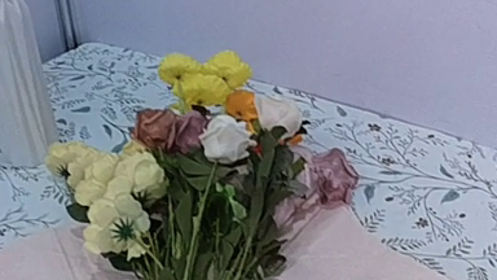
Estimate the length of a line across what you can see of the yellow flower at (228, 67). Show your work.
True span ≈ 5.5 cm
Edges: (212, 57), (248, 80)
Span in the image = sqrt((248 - 212)^2 + (80 - 57)^2) = 43 px
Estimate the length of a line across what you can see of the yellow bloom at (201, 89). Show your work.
True span ≈ 5.5 cm
Edges: (180, 89), (229, 89)
Span in the image = 229 - 180 = 49 px
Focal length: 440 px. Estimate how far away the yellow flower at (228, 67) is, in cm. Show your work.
Distance from the camera = focal length * true span / span in the image = 440 * 5.5 / 43 = 56.3 cm
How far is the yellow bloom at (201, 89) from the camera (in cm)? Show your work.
Distance from the camera = focal length * true span / span in the image = 440 * 5.5 / 49 = 49.4 cm
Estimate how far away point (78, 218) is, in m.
0.410
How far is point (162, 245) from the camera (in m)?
0.368
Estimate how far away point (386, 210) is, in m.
0.431
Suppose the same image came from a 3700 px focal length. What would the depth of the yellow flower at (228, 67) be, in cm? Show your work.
Distance from the camera = focal length * true span / span in the image = 3700 * 5.5 / 43 = 473.3 cm
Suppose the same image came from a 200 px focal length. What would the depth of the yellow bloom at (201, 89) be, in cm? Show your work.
Distance from the camera = focal length * true span / span in the image = 200 * 5.5 / 49 = 22.4 cm
